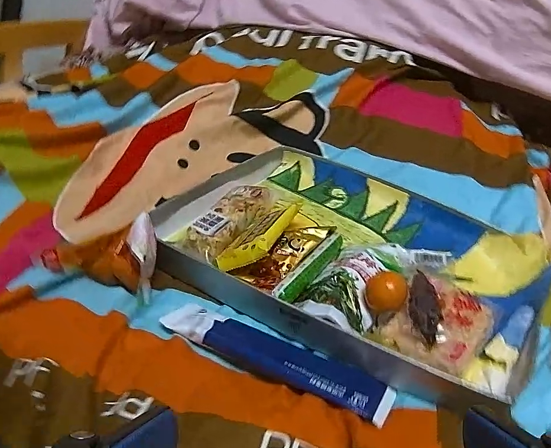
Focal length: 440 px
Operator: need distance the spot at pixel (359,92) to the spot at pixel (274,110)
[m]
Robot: 0.134 m.
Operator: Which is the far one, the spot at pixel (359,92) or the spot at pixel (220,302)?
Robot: The spot at pixel (359,92).
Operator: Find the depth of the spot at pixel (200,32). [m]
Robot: 0.873 m.
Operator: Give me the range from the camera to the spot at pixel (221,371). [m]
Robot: 0.284 m.
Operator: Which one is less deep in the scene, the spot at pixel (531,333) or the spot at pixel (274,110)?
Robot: The spot at pixel (531,333).
